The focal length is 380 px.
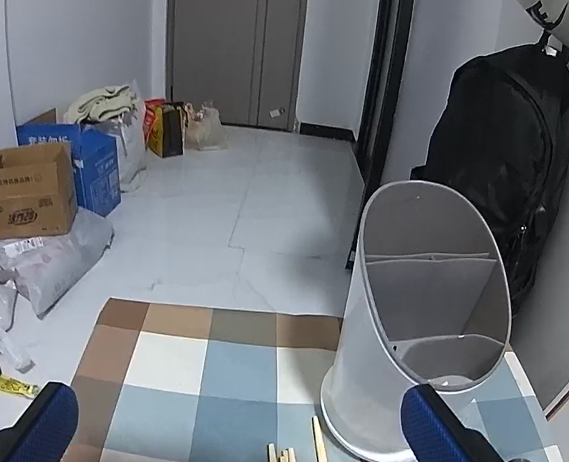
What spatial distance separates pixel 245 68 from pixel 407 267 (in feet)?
7.663

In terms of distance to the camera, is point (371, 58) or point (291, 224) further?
point (371, 58)

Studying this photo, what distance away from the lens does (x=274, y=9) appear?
207.4 cm

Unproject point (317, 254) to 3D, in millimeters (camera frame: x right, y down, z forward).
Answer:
(107, 74, 1254)

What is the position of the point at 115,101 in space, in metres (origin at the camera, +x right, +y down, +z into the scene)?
(-0.584, -0.479, 1.225)

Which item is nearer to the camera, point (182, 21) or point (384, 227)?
point (384, 227)

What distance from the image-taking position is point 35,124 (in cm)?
102.8

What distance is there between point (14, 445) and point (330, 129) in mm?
2507

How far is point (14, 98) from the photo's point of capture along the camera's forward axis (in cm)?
97.3

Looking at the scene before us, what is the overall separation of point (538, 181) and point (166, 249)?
1.041 m

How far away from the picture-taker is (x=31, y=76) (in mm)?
1045

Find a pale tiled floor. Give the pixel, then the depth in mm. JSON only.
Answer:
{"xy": [275, 205], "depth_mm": 1516}

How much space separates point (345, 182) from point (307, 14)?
1117mm

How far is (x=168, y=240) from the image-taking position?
1207mm

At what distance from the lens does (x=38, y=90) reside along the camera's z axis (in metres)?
1.102

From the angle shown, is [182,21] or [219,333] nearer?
[219,333]

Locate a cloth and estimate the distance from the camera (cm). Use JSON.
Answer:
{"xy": [163, 455], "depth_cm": 22.6}

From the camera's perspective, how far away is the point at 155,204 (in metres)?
1.402

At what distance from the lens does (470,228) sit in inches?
9.86
